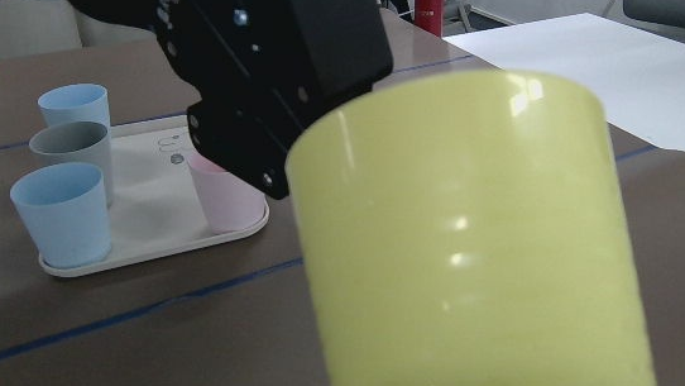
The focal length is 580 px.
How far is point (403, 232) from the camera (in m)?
0.11
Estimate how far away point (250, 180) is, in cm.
22.0
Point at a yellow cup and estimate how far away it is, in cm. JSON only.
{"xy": [456, 199], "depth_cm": 11.0}
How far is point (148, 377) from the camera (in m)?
0.45
